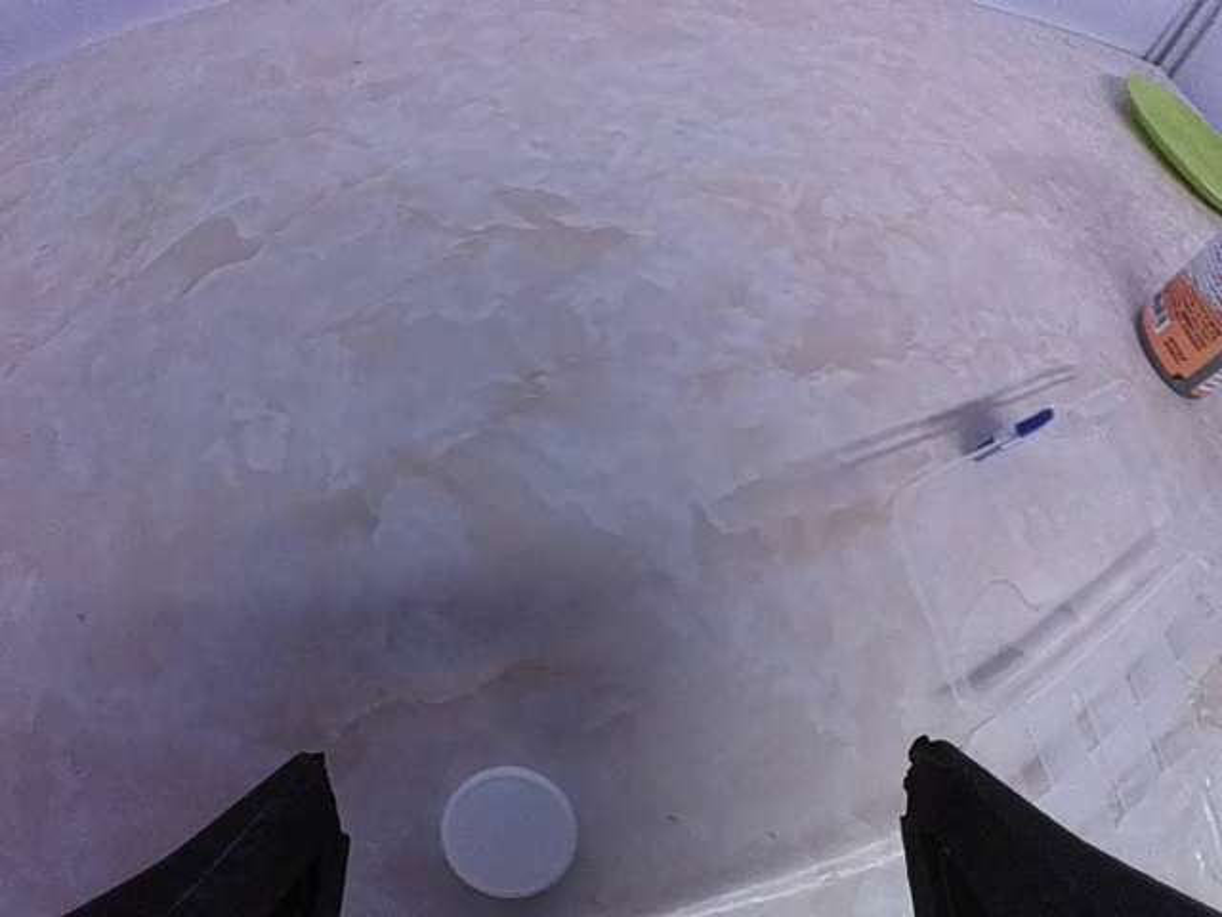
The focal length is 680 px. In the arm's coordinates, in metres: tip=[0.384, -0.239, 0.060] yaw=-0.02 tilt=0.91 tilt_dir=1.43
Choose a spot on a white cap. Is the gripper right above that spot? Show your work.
White cap: pixel (506, 830)
Going straight down, the gripper lands at: (585, 783)
Gap right in the picture: about -0.018 m
Gap up in the picture: about -0.011 m
Picture right, in the arm's axes = (cos(yaw), sin(yaw)) = (cos(-0.02), sin(-0.02)) = (1.000, -0.020)
Picture up, in the arm's axes = (-sin(yaw), cos(yaw)) = (0.020, 1.000)
Move = gap right * picture right + gap up * picture up = -0.018 * (1.000, -0.020) + (-0.011) * (0.020, 1.000) = (-0.018, -0.011) m
Target = tip + move = (0.384, -0.239) + (-0.018, -0.011) = (0.366, -0.250) m
Distance to move = sqrt((-0.018)^2 + (-0.011)^2) = 0.021 m
Lined up (within 0.02 m)? 0.021 >= 0.02, so no
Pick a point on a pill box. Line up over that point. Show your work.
Pill box: pixel (1070, 574)
Going straight down, the gripper lands at: (585, 783)
Gap right in the picture: about 0.155 m
Gap up in the picture: about 0.047 m
Picture right, in the arm's axes = (cos(yaw), sin(yaw)) = (cos(-0.02), sin(-0.02)) = (1.000, -0.020)
Picture up, in the arm's axes = (-sin(yaw), cos(yaw)) = (0.020, 1.000)
Move = gap right * picture right + gap up * picture up = 0.155 * (1.000, -0.020) + 0.047 * (0.020, 1.000) = (0.156, 0.044) m
Target = tip + move = (0.384, -0.239) + (0.156, 0.044) = (0.540, -0.195) m
Distance to move = sqrt(0.156^2 + 0.044^2) = 0.162 m
Lined up before the move (within 0.02 m)? 0.162 >= 0.02, so no
